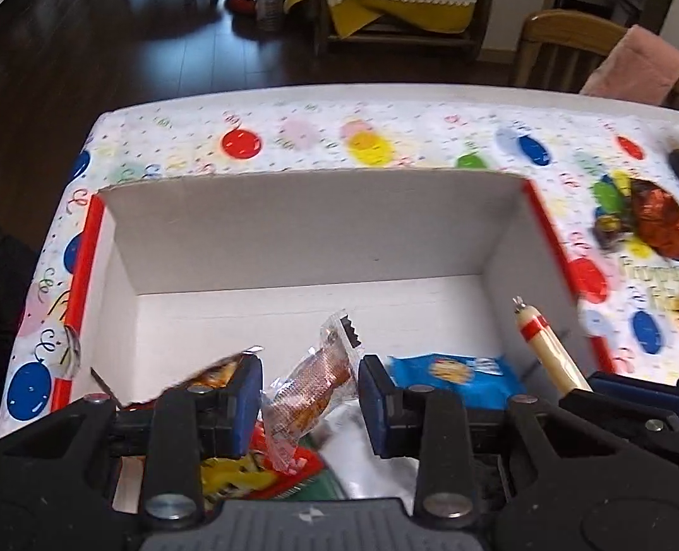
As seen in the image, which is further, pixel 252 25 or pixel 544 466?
pixel 252 25

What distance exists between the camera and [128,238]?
28.5cm

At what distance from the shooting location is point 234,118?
0.472 m

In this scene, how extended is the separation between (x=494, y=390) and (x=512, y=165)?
283 millimetres

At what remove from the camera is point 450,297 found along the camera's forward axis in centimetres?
35.9

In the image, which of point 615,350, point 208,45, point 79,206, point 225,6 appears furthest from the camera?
point 225,6

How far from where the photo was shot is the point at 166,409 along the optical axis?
0.090 metres

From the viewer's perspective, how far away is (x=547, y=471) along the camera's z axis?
2.58 inches

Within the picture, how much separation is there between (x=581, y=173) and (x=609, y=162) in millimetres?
65

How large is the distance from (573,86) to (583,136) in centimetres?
49.6

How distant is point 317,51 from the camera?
6.282 feet

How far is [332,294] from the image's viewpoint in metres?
0.352

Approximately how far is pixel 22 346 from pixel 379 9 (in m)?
1.931

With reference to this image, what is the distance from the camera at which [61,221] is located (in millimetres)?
366

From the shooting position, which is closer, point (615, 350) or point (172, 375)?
point (172, 375)

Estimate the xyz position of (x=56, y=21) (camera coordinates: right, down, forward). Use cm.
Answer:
(-168.2, -151.8, 216.4)

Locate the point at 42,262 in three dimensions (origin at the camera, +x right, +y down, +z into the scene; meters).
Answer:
(-0.247, -0.009, 0.339)
